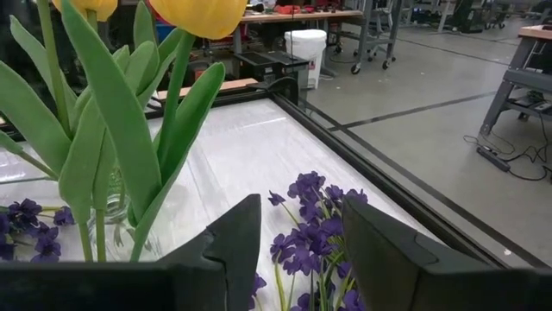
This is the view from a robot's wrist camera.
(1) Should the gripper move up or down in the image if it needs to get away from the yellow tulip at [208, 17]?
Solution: down
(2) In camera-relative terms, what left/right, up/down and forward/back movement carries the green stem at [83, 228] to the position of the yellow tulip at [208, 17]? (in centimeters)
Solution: 9.4 to the right, 8.4 up, 7.9 back
